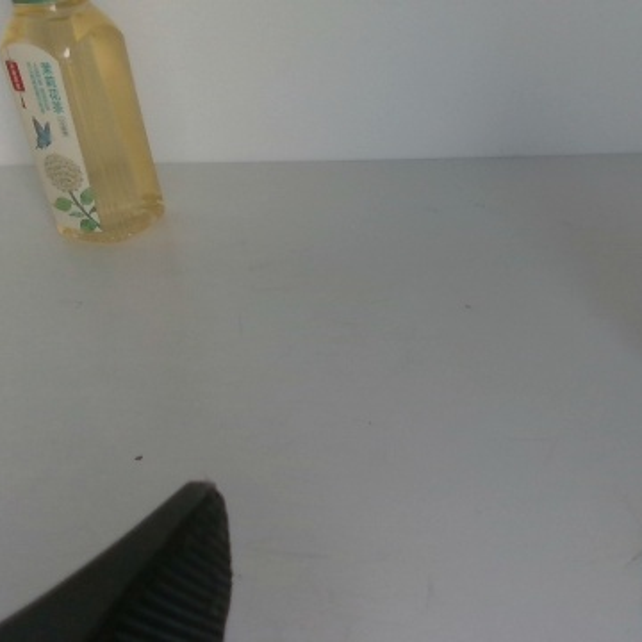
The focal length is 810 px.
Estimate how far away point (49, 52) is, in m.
0.47
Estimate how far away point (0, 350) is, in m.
0.43
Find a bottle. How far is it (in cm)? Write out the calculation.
Position in the image: (65, 56)
Edges: (28, 130), (139, 102)
Span in pixels = √((139 − 28)² + (130 − 102)²) = 114 px
Real span ≈ 6.9 cm
Distance = focal length × real span / span in pixels = 810 × 6.9 / 114 = 49.0 cm
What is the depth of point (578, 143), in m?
0.61
